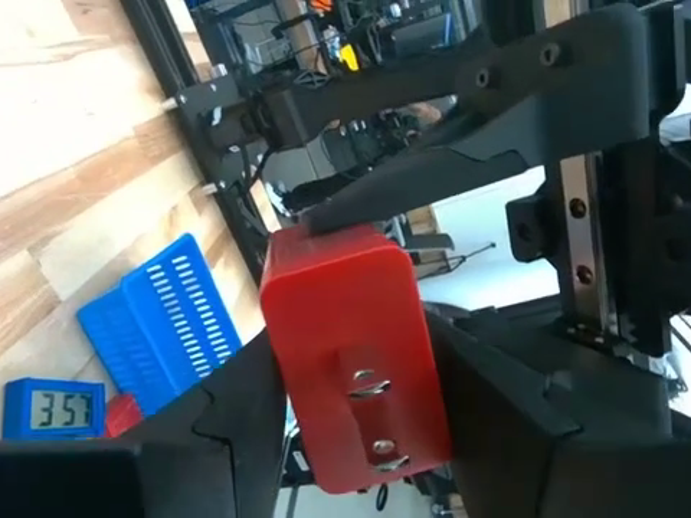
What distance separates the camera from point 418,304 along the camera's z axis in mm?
88

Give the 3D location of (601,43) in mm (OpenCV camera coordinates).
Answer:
(55, -46, 104)

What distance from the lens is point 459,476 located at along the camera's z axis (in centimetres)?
8.6

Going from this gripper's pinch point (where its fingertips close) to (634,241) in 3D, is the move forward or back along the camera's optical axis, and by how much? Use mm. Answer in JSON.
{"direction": "forward", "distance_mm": 23}

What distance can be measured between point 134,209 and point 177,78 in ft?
0.695

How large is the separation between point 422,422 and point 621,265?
0.085 meters

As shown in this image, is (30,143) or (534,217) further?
(30,143)

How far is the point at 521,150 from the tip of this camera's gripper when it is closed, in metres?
0.060

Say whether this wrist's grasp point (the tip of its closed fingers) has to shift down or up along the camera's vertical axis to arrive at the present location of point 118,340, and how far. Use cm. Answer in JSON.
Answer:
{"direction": "down", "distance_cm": 3.8}

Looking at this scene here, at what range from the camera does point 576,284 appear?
0.148 meters

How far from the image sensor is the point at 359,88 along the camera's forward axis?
49.5cm

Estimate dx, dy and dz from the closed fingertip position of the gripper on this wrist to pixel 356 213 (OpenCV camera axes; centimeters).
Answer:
(-0.1, -3.1, 0.0)

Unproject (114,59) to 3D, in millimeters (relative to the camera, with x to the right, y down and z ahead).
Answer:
(-235, -203, 461)

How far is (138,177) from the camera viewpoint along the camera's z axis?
44.8 centimetres

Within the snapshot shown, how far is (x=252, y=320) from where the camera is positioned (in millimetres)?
603

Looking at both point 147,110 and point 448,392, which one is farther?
point 147,110

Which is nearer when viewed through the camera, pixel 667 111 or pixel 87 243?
pixel 667 111

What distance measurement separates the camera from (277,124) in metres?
0.543

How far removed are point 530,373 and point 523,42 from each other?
84mm

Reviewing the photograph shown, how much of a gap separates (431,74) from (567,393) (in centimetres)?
43.5

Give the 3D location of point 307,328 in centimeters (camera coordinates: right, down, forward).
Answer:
(-0.7, 1.3, 8.6)

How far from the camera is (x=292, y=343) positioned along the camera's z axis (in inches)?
3.40

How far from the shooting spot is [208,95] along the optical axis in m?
0.573

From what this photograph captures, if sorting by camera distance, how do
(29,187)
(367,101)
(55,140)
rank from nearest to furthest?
1. (29,187)
2. (55,140)
3. (367,101)

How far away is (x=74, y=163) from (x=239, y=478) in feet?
1.259

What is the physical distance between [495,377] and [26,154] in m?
0.365

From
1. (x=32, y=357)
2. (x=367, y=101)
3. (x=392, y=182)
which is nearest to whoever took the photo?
(x=392, y=182)
